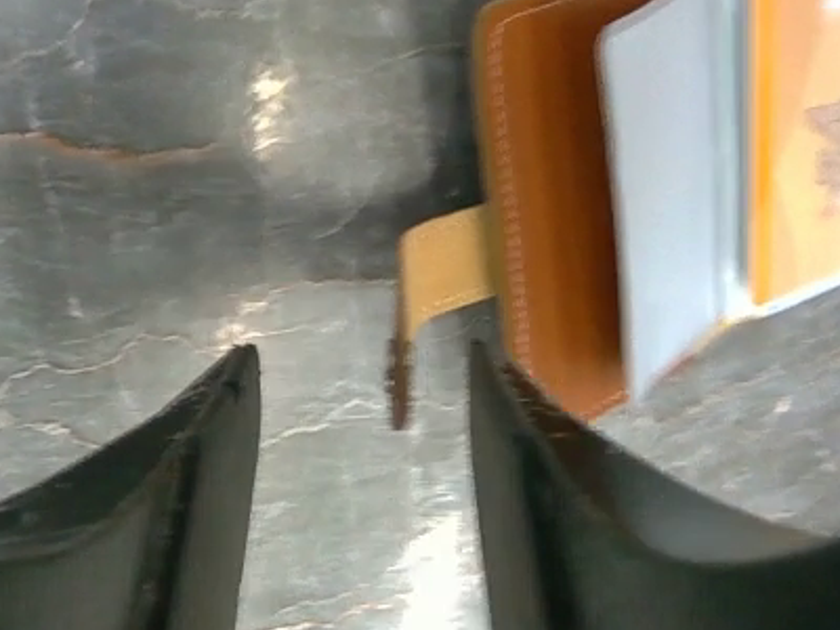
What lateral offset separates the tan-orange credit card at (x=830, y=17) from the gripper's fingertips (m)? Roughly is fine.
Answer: 0.11 meters right.
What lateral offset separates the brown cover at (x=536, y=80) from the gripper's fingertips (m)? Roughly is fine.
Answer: 0.03 meters right.
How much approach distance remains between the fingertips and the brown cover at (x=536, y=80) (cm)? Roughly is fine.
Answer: 5 centimeters.
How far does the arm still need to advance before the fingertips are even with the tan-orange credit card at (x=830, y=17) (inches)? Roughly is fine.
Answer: 3 inches.
